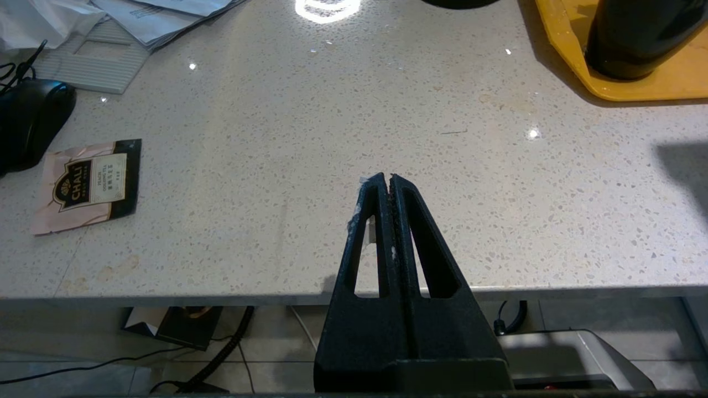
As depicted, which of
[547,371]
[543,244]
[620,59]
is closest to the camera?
[543,244]

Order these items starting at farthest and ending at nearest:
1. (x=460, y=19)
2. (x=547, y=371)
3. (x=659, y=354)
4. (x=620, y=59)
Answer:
1. (x=659, y=354)
2. (x=547, y=371)
3. (x=460, y=19)
4. (x=620, y=59)

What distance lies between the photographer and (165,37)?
43.4 cm

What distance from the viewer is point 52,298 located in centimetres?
29.8

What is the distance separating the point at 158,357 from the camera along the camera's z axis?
3.529 feet

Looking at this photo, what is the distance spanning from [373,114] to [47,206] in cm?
32.8

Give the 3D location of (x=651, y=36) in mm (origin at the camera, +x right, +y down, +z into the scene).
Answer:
(251, -140, 297)

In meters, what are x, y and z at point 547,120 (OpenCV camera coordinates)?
(0.184, -0.078, 0.336)

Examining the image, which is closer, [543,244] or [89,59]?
[543,244]

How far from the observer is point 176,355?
1.128m

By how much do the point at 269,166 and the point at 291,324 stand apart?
92.4 centimetres

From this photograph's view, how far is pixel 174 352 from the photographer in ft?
3.703

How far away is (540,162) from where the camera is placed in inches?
12.42

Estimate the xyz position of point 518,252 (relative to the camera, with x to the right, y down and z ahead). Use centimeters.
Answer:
(13.0, 3.9, 27.9)

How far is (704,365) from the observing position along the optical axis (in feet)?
3.047

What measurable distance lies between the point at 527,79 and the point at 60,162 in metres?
0.488

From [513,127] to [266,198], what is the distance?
240 millimetres

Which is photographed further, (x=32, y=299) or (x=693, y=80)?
(x=693, y=80)

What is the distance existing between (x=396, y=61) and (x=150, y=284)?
1.071 feet

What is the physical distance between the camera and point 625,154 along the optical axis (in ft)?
1.022

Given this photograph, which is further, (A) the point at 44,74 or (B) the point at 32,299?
(A) the point at 44,74

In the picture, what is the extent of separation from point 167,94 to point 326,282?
0.287 meters

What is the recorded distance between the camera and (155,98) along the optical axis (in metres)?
0.395
